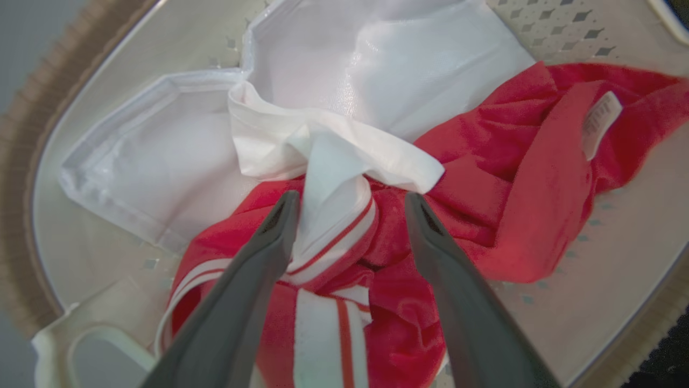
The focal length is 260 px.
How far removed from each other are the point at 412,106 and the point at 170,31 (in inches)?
8.68

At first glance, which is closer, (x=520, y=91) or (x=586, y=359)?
(x=586, y=359)

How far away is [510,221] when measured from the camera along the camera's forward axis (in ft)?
0.385

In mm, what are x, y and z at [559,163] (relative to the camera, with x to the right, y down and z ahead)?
(106, -11, 126)

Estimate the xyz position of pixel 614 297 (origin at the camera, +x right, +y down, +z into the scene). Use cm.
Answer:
(13.6, 5.6, 12.4)

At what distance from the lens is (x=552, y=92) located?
0.155m

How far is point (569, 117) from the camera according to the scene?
13.5 cm

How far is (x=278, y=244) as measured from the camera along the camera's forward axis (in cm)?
8.1

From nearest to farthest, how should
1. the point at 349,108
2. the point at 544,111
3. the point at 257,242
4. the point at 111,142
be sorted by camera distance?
the point at 257,242 < the point at 111,142 < the point at 544,111 < the point at 349,108

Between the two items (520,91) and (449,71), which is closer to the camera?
(520,91)

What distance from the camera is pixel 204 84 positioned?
4.91 inches

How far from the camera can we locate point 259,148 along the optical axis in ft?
0.473

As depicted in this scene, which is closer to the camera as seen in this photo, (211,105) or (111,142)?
(111,142)

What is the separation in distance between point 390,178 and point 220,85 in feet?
0.324

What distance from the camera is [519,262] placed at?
0.372 feet

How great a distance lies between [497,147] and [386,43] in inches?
4.46

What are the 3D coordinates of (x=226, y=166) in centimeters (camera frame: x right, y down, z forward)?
(-7.2, -1.2, 15.9)

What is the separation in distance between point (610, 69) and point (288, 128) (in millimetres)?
199

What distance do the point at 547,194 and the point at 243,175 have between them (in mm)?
166

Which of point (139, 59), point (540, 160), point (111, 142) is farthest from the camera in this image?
point (139, 59)

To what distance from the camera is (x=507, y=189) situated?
12.9 centimetres

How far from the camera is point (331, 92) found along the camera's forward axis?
0.191m

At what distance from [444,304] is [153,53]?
0.292 m
